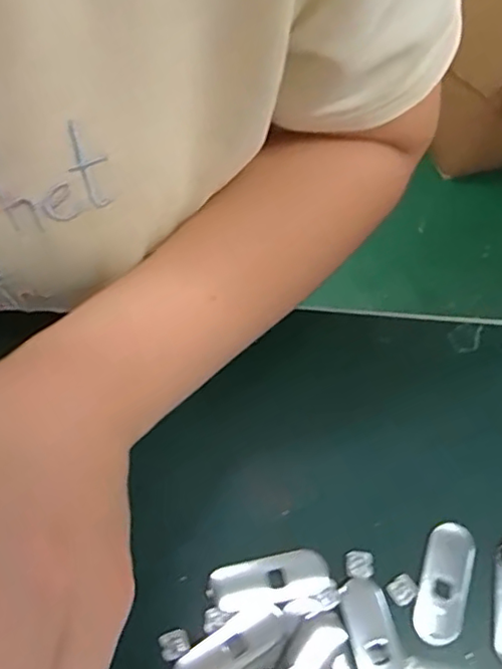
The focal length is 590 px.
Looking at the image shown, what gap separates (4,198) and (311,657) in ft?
0.70

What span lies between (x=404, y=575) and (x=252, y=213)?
0.17 meters

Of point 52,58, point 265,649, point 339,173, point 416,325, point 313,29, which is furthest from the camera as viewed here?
point 416,325

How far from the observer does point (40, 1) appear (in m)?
0.15

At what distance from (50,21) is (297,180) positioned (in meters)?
0.13

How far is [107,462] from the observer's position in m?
0.17

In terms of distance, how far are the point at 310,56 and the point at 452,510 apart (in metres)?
0.21

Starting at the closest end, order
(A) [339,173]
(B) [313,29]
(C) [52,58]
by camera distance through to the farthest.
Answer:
(C) [52,58], (B) [313,29], (A) [339,173]

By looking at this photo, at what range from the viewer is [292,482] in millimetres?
279

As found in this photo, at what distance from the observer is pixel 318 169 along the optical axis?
268 mm

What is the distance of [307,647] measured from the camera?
24.8 centimetres

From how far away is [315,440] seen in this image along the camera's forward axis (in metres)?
0.29

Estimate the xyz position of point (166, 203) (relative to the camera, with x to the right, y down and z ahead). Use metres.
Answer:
(-0.032, -0.048, 0.217)

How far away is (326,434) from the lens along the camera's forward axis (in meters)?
0.29

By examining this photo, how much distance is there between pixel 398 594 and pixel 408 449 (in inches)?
2.60

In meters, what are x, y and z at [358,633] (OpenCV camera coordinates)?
(0.045, 0.126, 0.253)

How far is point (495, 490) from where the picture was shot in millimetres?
288

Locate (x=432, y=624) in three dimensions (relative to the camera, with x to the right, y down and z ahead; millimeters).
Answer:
(77, 124, 260)

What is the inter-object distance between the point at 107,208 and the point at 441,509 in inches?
7.95

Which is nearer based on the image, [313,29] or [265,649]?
[313,29]

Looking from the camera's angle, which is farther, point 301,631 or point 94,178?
point 301,631

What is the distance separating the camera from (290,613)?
0.25 meters

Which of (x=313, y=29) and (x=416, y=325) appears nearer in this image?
(x=313, y=29)
